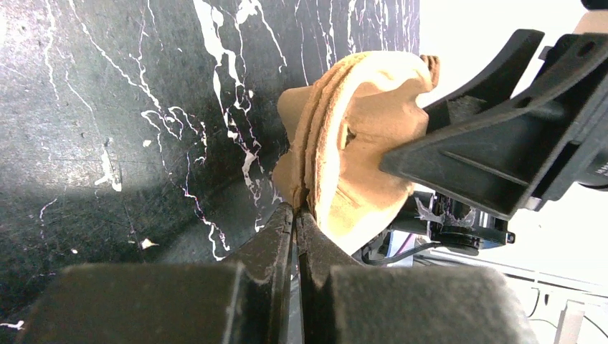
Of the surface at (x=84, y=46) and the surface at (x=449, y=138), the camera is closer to the surface at (x=84, y=46).
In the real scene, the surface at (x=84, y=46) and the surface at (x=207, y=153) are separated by 6.8 centimeters, point to point.
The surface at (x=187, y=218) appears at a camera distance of 15.0 centimeters.
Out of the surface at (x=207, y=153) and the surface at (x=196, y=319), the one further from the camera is the surface at (x=207, y=153).
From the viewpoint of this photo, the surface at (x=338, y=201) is 18.4 centimeters away.
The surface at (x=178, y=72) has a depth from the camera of 13.7 centimeters.
